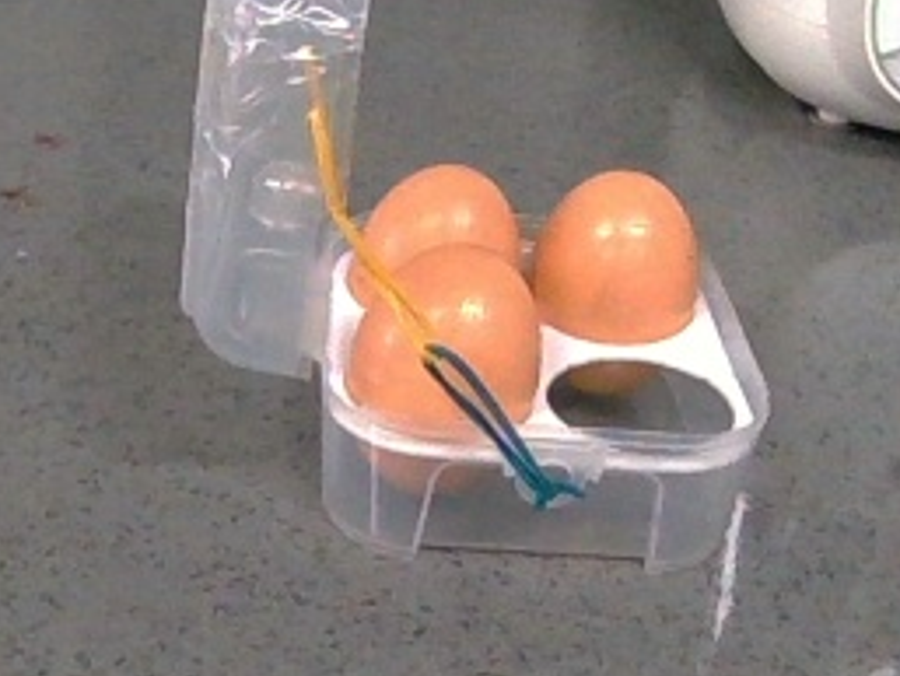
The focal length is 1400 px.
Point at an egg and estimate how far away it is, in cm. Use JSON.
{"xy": [618, 250], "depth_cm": 33.4}
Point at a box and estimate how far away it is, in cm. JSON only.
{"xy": [656, 457], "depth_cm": 30.1}
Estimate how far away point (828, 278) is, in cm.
44.7
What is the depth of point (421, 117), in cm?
54.0
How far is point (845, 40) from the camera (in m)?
0.508
